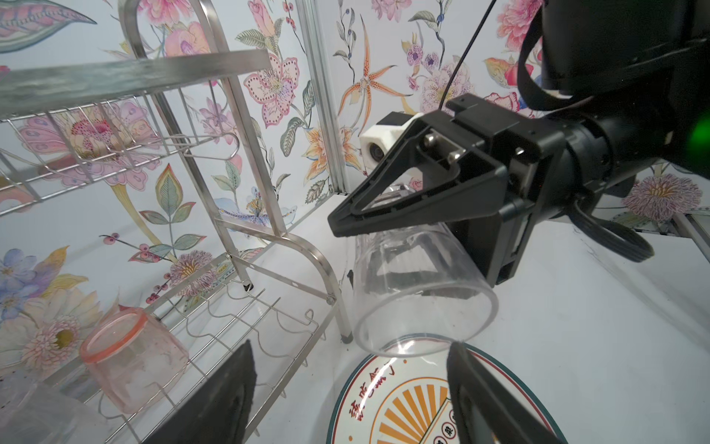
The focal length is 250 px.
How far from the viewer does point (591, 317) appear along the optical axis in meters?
0.319

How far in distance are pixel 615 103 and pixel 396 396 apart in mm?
287

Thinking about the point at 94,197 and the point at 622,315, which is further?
the point at 94,197

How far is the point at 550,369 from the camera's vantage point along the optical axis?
280 millimetres

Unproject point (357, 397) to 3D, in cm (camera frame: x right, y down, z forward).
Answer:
(0.6, 17.9, 26.3)

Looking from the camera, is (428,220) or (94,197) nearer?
(428,220)

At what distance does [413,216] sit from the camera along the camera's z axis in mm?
114

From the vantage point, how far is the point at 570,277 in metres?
0.375

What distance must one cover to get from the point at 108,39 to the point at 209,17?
28.6 centimetres

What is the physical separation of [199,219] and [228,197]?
0.244 ft

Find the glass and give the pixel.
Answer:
(416, 295)

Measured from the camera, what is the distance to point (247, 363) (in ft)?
0.287

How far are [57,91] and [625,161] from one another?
0.897 feet

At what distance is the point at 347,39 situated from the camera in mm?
612

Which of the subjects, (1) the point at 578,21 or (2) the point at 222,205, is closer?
(1) the point at 578,21

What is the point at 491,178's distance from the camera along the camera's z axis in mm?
101

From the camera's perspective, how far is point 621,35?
0.384 ft

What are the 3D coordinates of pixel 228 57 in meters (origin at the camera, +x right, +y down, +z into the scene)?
(-0.080, -0.096, 0.162)
